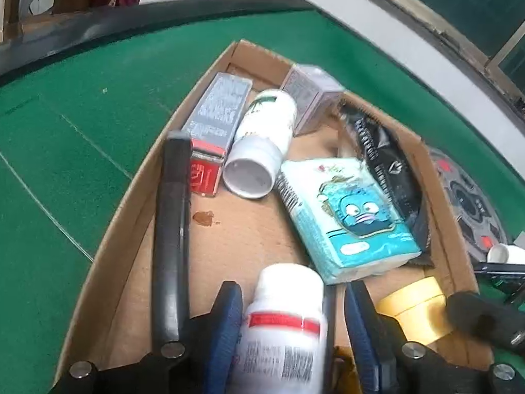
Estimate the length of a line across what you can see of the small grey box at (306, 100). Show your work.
True size ≈ 4.4 cm
Opposite edges: (282, 82), (328, 116)
Size in pixels = √((328 − 282)² + (116 − 82)²) = 57 px
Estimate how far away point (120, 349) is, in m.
0.10
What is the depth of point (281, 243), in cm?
17.1
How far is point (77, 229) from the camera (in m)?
0.12
